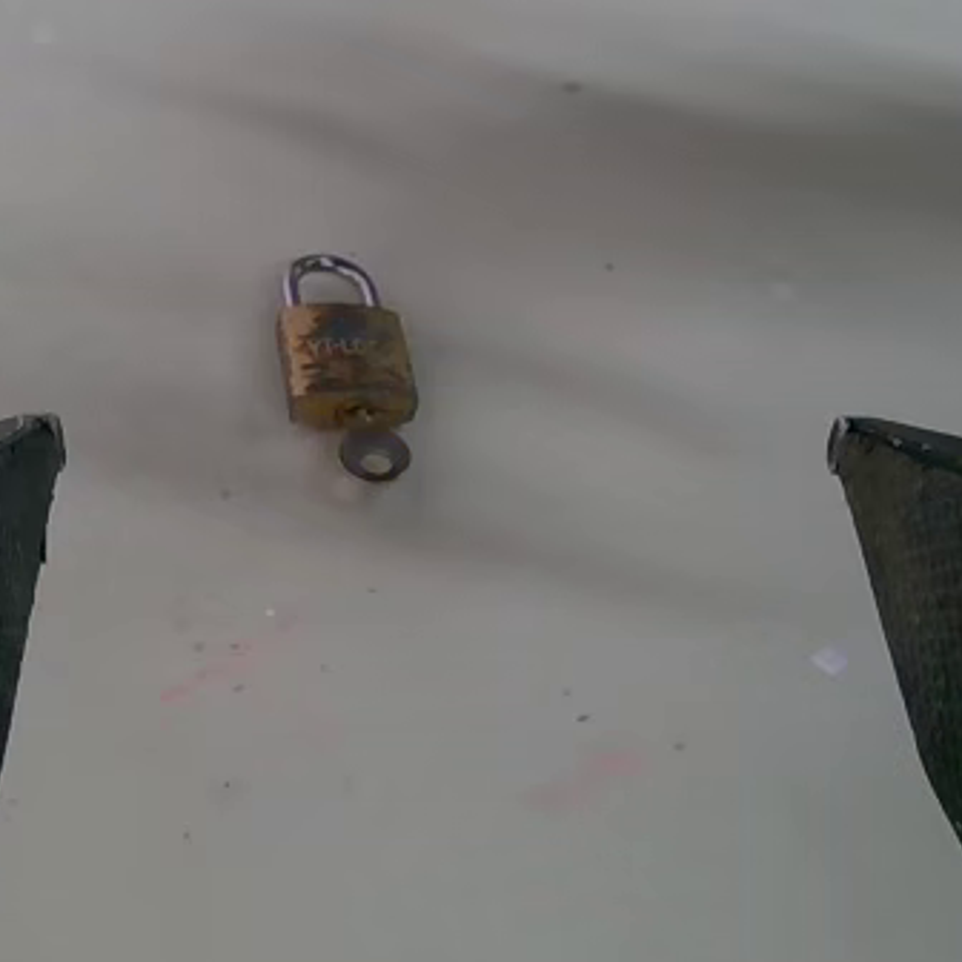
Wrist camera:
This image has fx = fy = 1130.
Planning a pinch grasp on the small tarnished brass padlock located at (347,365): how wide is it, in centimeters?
2.2 cm
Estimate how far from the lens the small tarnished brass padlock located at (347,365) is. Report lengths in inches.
7.8 in
